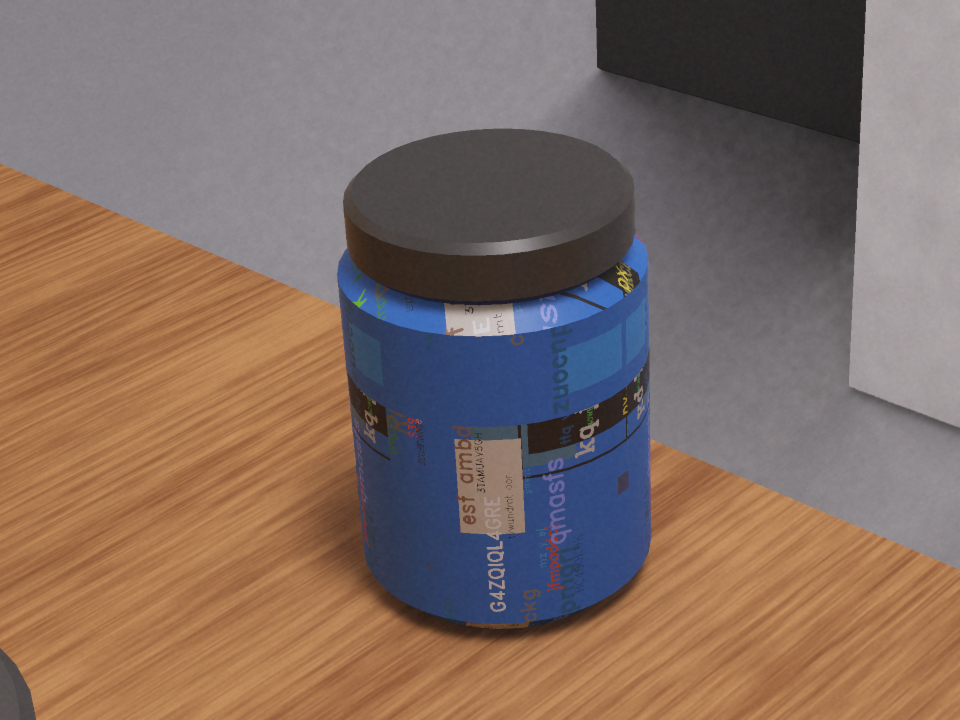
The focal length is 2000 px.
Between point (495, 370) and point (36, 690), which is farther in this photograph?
point (36, 690)

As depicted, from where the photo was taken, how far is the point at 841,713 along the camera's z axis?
0.444m

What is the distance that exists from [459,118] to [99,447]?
83.80 inches

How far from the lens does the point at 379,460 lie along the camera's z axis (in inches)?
18.21

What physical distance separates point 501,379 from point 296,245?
75.88 inches

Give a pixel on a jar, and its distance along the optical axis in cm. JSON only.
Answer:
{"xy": [498, 374], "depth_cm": 43.6}

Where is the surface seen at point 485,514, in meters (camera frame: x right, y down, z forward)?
(0.001, 0.035, 0.454)

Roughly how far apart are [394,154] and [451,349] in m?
0.059

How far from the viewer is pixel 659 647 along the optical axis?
0.468 meters

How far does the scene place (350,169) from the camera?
2.530 m

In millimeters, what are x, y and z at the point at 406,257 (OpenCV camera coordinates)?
(-16, -22, 431)

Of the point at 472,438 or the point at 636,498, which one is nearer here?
the point at 472,438

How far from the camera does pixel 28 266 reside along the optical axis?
662 millimetres

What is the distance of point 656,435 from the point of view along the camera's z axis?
1937 mm

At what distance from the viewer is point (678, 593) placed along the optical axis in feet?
1.593

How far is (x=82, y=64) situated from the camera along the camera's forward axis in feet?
9.545

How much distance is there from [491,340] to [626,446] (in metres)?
0.050

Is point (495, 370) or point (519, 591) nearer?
point (495, 370)
